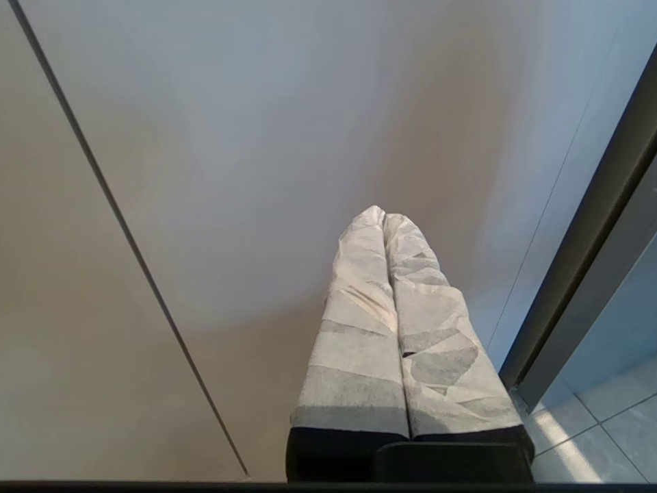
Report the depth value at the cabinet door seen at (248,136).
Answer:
323mm
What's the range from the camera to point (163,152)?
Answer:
305mm
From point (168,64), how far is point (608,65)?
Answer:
405mm
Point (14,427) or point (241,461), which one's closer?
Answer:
Point (14,427)
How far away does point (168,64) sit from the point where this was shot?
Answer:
270mm
